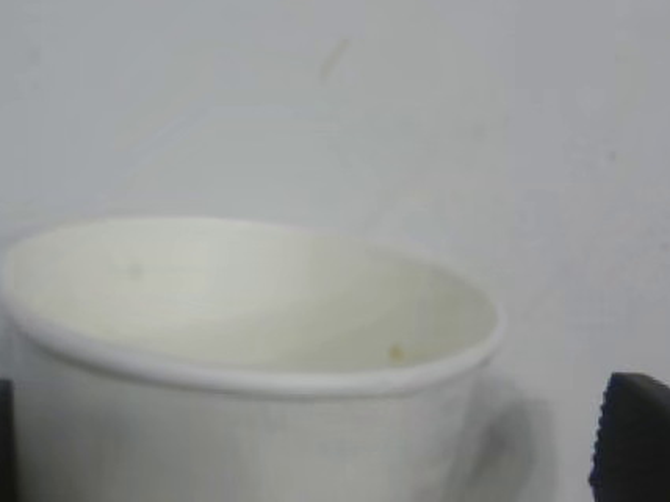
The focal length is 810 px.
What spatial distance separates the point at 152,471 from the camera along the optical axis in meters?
0.086

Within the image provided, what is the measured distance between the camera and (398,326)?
137 mm

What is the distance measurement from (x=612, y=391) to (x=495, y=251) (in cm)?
2.9

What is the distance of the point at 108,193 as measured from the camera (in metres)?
0.138

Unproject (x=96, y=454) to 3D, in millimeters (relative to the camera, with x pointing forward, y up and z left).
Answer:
(88, -22, 26)

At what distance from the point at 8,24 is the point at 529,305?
100mm

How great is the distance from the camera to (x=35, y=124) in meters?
0.138

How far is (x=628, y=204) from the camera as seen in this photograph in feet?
0.431

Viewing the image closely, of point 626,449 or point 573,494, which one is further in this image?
point 573,494

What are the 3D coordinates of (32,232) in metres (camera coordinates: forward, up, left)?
(0.140, 0.003, 0.052)

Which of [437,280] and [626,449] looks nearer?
[626,449]

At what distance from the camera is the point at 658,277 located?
132mm

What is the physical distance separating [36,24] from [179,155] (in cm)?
3.3

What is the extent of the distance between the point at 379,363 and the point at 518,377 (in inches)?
0.91

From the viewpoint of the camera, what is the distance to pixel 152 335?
13.5 cm

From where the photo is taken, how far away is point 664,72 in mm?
129

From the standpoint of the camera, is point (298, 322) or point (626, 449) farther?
point (298, 322)

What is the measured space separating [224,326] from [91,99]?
0.045 metres

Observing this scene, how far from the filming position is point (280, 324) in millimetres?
139

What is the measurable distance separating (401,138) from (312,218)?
2.0 cm

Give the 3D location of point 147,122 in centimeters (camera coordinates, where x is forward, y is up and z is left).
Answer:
(13.7, 2.2, 3.2)
